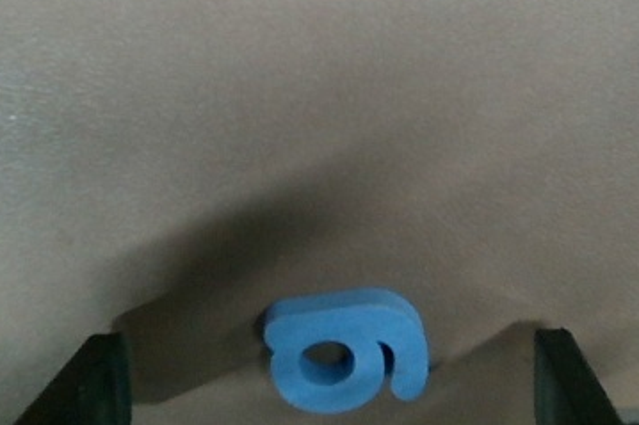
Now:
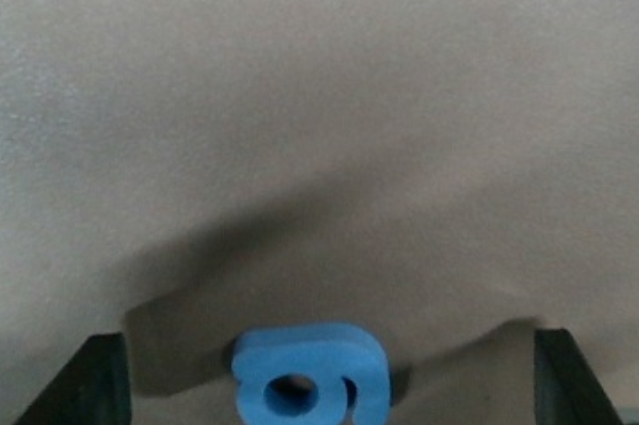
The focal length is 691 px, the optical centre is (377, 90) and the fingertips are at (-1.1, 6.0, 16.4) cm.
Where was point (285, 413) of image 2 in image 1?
[322, 381]
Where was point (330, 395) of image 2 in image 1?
[367, 361]
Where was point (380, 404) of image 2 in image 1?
[418, 369]
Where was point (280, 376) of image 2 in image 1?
[314, 344]
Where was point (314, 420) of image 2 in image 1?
[351, 387]
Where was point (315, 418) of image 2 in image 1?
[353, 385]
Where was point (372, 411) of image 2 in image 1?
[411, 376]
